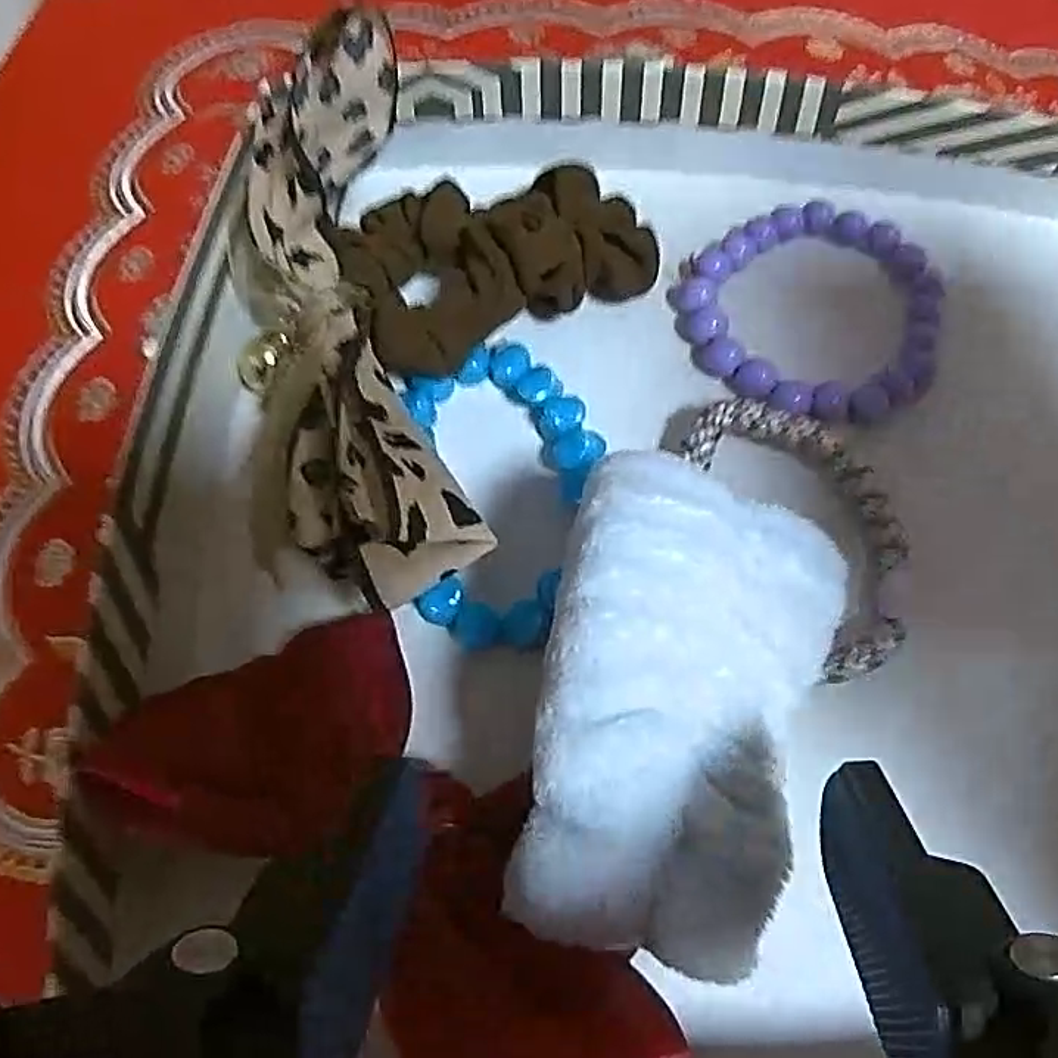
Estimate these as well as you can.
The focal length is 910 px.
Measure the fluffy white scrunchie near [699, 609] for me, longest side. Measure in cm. In real life, the fluffy white scrunchie near [699, 609] is about 7.6cm long.
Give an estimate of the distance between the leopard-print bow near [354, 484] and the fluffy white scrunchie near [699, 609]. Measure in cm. The fluffy white scrunchie near [699, 609] lies at a distance from the leopard-print bow near [354, 484] of about 6.9cm.
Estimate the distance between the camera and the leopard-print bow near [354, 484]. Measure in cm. The leopard-print bow near [354, 484] sits 16.5cm from the camera.
